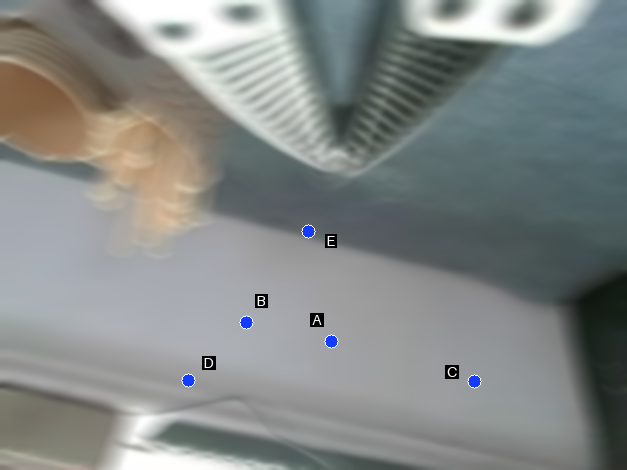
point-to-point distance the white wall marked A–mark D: 17.4 cm.
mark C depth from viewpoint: 57.0 cm.
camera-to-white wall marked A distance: 54.4 cm.
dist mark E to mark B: 14.4 cm.
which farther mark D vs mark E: Mark E.
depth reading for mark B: 52.7 cm.
